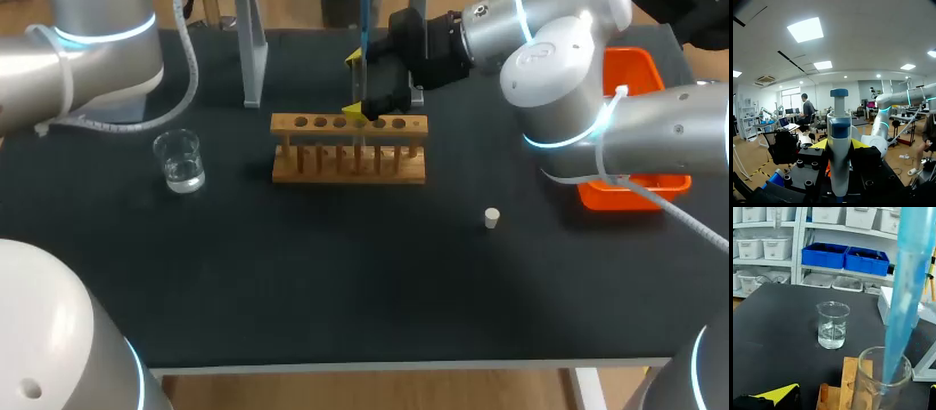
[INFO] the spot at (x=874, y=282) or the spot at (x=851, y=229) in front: The spot at (x=851, y=229).
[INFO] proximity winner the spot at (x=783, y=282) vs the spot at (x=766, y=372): The spot at (x=766, y=372).
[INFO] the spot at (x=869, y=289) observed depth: 1.99 m.
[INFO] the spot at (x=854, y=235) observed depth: 2.09 m.
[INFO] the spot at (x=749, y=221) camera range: 1.70 m.
